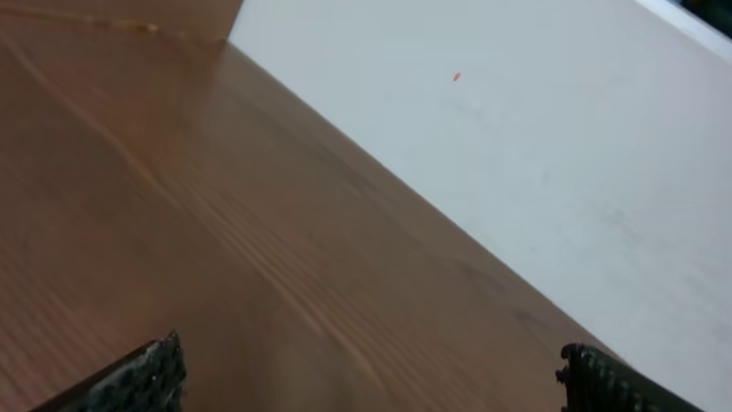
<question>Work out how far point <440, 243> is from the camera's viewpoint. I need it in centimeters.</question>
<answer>It's about 55.5 cm away.</answer>
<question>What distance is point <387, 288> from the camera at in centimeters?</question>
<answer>41.5 cm, roughly.</answer>
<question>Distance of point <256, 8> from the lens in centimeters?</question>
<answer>It's 67.1 cm away.</answer>
